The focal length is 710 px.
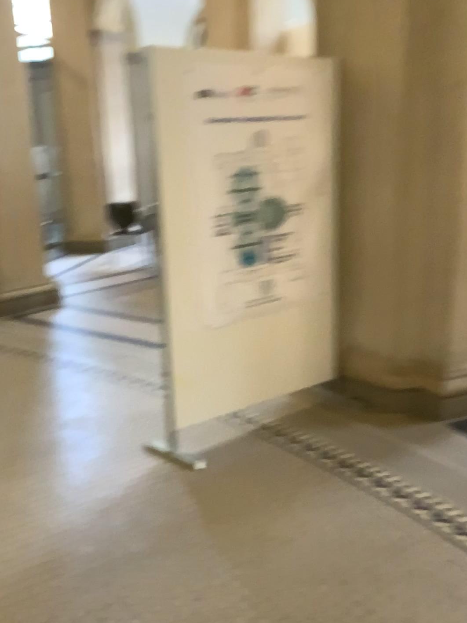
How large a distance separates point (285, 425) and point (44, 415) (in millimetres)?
1433

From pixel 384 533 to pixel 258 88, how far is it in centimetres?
218

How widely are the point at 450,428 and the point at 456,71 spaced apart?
1.85 m

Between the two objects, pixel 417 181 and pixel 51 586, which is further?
pixel 417 181

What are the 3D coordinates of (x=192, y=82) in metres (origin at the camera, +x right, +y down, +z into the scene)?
(-0.19, -1.05, 3.32)

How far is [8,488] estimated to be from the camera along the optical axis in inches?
129

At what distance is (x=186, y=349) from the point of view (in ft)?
11.4

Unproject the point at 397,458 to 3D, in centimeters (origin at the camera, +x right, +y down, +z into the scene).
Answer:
(81, 73, 348)

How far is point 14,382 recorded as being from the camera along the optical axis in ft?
15.7

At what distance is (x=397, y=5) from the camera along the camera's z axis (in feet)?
12.2

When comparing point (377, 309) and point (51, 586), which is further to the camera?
point (377, 309)

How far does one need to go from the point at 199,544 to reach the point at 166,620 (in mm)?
463

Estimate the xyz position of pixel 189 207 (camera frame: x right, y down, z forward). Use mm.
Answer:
(-211, -497, 3419)

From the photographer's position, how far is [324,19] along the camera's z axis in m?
4.16

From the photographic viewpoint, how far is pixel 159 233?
3.47 meters

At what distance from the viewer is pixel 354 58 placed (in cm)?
403

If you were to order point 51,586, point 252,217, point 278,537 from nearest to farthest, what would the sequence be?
point 51,586 < point 278,537 < point 252,217

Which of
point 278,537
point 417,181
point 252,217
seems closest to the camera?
point 278,537

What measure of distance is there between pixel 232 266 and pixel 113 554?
1.56m

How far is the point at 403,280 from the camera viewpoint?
4005 mm

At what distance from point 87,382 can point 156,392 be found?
54 centimetres

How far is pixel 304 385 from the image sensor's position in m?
4.14
